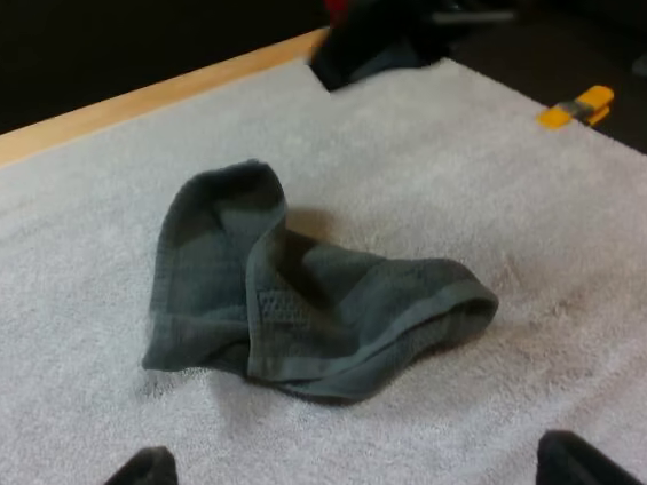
How far into the scene is the orange clamp at column 575, row 104, counting from the camera?
Options: 35 centimeters | 73 centimeters
73 centimeters
When you look at this photo, can you tell me which of the two, point column 164, row 400 or the crumpled dark grey-green towel at column 312, row 300, is positioned farther away from the camera that took it?
Options: point column 164, row 400 | the crumpled dark grey-green towel at column 312, row 300
the crumpled dark grey-green towel at column 312, row 300
Is point column 162, row 144 nearer to the point the photo was taken from than point column 514, row 275?
Options: No | Yes
No
